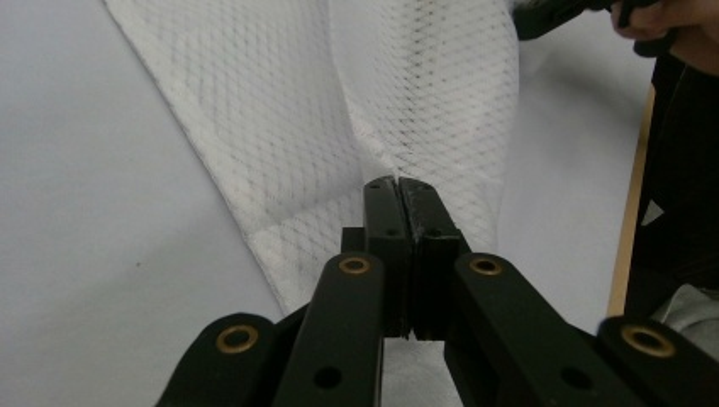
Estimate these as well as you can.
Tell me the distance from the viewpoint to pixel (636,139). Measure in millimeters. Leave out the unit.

304

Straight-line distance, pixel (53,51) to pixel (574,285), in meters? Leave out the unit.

0.266

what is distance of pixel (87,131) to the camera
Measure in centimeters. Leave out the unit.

13.4

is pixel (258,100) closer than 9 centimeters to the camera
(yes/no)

no

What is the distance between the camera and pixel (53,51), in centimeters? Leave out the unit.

14.2

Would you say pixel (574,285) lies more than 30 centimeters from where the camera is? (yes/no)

no

